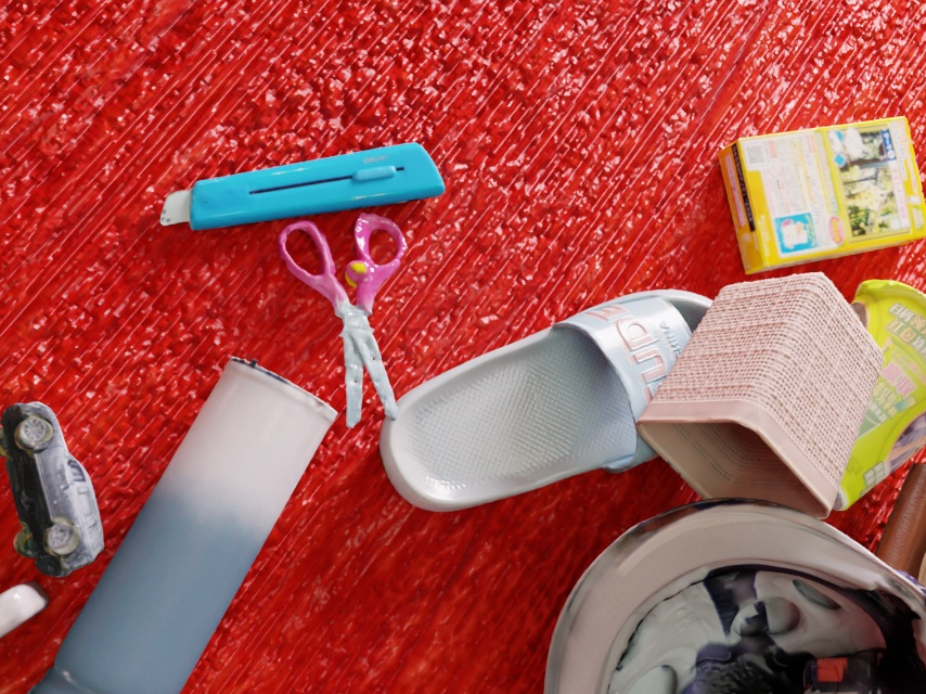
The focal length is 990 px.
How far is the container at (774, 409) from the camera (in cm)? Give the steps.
Endpoints: (800, 273), (725, 497)
True size ≈ 13.3 cm
Size in pixels = sqrt((800 - 725)^2 + (497 - 273)^2) = 236 px
Depth = focal length * true size / size in pixels = 990 * 13.3 / 236 = 55.8 cm
